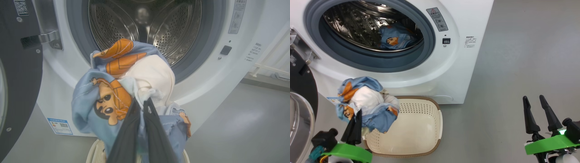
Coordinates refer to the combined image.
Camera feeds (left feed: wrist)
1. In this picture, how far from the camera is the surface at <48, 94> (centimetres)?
30.5 cm
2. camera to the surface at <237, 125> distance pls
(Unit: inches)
29.6 in
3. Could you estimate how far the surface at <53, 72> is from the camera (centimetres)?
26.5 cm
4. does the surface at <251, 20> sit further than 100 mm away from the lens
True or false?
true
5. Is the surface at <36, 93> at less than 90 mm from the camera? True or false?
false
